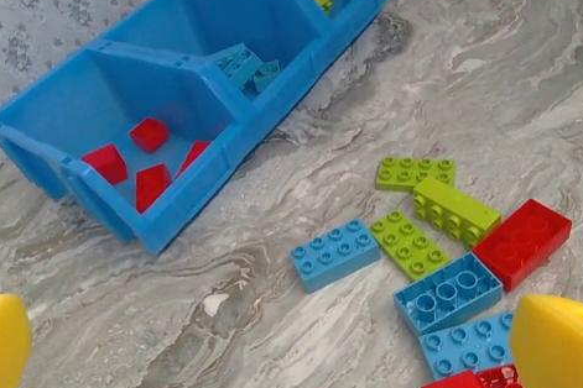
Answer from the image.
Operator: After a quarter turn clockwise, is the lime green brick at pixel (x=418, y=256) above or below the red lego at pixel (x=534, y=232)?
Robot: above
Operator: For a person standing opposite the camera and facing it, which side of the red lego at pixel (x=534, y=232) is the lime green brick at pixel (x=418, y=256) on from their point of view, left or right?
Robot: right
